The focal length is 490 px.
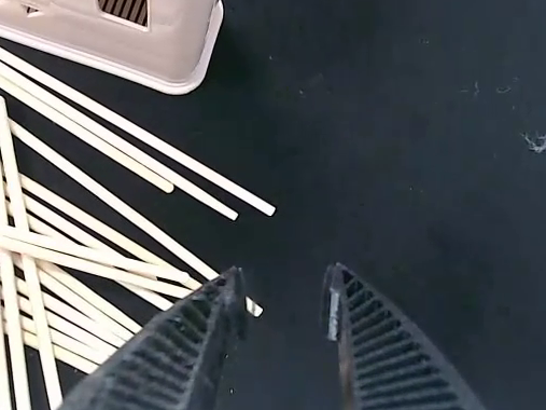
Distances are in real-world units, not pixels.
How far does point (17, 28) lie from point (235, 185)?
0.446 feet

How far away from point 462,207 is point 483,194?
1.7 cm

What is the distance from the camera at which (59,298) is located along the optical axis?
0.827 ft

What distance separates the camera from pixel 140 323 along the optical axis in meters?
0.255

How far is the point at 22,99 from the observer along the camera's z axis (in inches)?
10.27

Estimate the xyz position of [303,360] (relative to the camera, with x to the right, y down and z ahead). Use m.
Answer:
(0.017, 0.086, 0.269)

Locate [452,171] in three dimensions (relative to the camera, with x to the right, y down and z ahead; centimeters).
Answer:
(11.3, -2.1, 30.6)

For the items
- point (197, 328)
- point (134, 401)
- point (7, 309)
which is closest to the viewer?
point (134, 401)

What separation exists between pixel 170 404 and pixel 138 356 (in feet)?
0.049

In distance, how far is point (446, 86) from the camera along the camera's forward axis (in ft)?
1.035

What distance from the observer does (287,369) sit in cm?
26.6

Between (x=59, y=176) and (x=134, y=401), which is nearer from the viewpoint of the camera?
(x=134, y=401)

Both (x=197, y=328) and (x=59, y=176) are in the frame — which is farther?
(x=59, y=176)

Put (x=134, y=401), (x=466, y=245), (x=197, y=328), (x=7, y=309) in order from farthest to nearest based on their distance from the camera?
(x=466, y=245), (x=7, y=309), (x=197, y=328), (x=134, y=401)

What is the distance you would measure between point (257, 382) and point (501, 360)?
149mm

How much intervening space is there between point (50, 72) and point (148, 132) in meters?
0.059

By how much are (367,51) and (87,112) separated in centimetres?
17.1

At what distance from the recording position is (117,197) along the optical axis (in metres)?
0.264

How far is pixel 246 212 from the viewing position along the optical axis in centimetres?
27.6

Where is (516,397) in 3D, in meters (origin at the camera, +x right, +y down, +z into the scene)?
(0.146, 0.116, 0.290)

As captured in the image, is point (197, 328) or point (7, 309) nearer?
point (197, 328)

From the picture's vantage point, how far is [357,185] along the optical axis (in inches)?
11.52

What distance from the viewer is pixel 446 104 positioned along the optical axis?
313 millimetres
